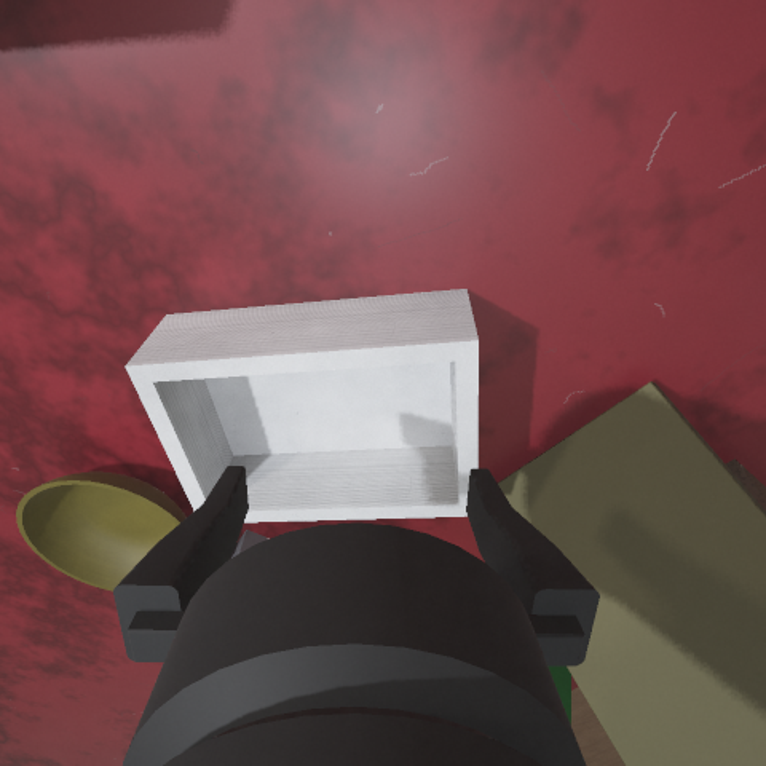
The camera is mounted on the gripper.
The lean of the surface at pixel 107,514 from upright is 90°.
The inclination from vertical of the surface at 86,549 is 41°.
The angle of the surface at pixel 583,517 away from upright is 40°.
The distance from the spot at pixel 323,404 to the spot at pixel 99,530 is 177 mm.
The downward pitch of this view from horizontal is 54°.
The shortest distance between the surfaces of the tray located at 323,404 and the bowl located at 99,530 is 26 mm.
